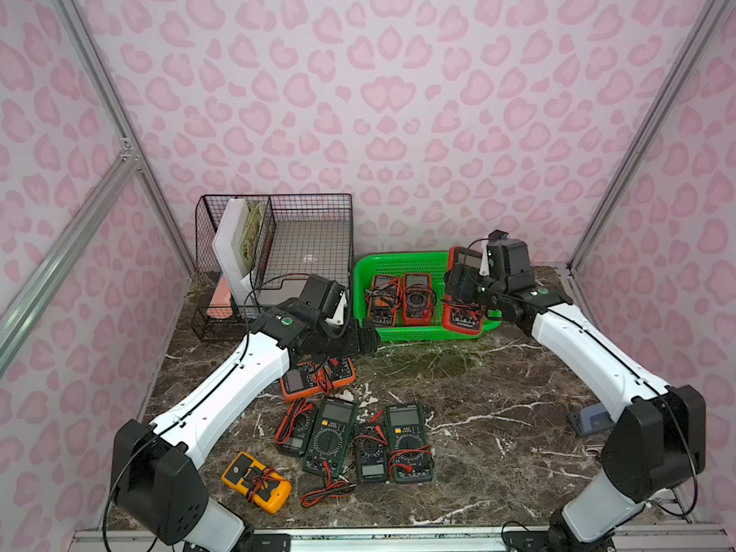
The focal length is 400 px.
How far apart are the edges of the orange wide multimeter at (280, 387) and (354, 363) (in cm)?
18.5
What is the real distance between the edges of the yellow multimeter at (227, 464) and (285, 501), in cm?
14.6
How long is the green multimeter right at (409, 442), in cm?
16.7
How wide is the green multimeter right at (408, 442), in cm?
9.1
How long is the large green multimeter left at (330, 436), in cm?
16.9
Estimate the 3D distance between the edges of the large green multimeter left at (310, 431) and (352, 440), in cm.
9.4
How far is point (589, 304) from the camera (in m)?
1.197
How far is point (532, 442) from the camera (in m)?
0.887
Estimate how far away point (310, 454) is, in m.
0.852
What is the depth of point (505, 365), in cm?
101.6
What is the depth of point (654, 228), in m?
0.947
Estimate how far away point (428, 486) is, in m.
0.831
